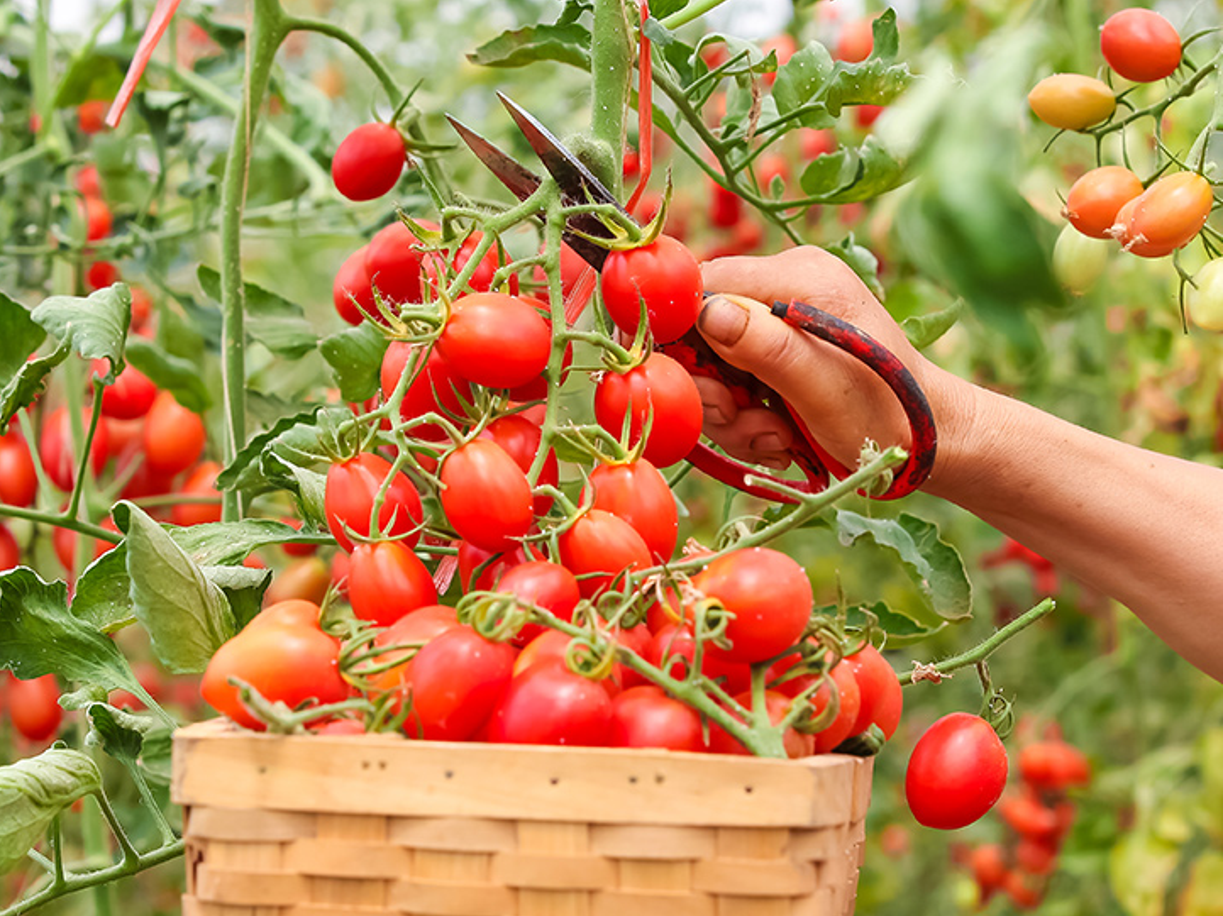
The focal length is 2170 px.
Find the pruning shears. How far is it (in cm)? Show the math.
Location: (698, 347)
Edge pixels: (448, 117), (912, 490)
Size in the image = √((912 − 448)² + (490 − 117)²) = 595 px
Real size ≈ 22.4 cm
Distance = focal length × real size ÷ size in the image = 2170 × 22.4 ÷ 595 = 81.7 cm
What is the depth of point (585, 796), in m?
0.655
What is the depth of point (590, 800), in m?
0.656
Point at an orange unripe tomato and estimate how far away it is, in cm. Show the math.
Location: (1164, 215)
Edge pixels: (1120, 246), (1208, 185)
Size in the image = √((1208 − 1120)² + (246 − 185)²) = 107 px
Real size ≈ 4.2 cm
Distance = focal length × real size ÷ size in the image = 2170 × 4.2 ÷ 107 = 85.2 cm
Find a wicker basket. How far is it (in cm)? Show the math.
Location: (514, 869)
Edge pixels: (188, 854), (854, 884)
Size in the image = √((854 − 188)² + (884 − 854)²) = 667 px
Real size ≈ 20.3 cm
Distance = focal length × real size ÷ size in the image = 2170 × 20.3 ÷ 667 = 66.0 cm
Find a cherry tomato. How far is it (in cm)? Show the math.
Location: (276, 662)
Edge pixels: (202, 691), (336, 640)
Size in the image = √((336 − 202)² + (691 − 640)²) = 143 px
Real size ≈ 4.7 cm
Distance = focal length × real size ÷ size in the image = 2170 × 4.7 ÷ 143 = 71.3 cm
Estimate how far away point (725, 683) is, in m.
0.728
